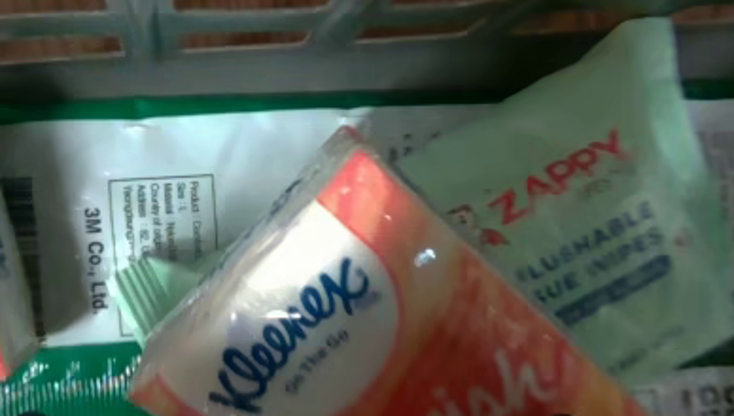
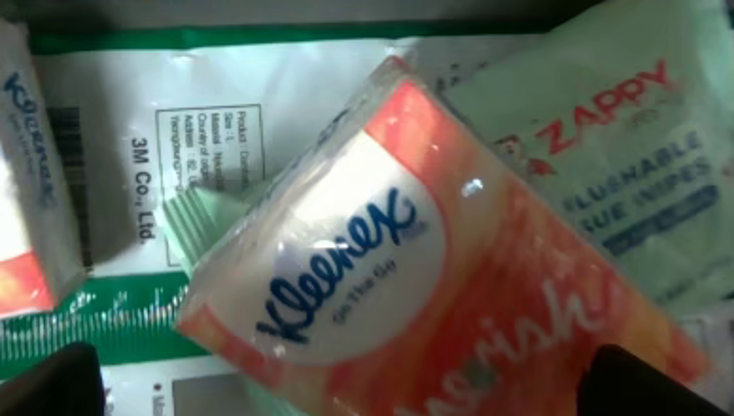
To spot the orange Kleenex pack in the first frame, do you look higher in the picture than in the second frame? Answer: No
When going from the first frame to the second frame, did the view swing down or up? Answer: Down
